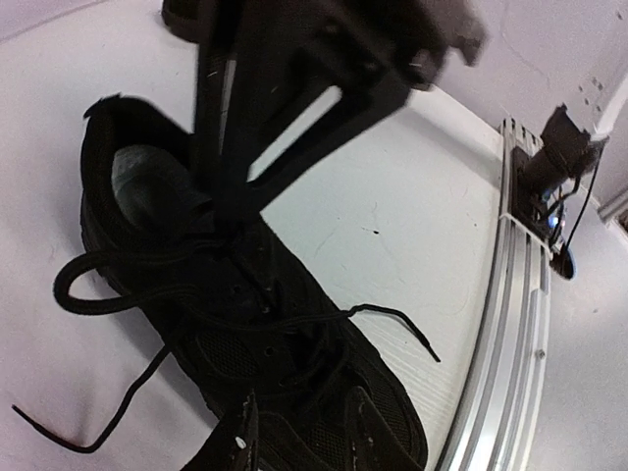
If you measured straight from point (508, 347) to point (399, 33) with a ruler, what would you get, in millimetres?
293 millimetres

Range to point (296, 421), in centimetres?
13.2 centimetres

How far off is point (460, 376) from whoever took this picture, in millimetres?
245 millimetres

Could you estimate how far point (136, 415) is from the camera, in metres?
0.163 metres

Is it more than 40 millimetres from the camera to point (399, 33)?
Yes

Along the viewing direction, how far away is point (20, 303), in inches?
6.6 inches

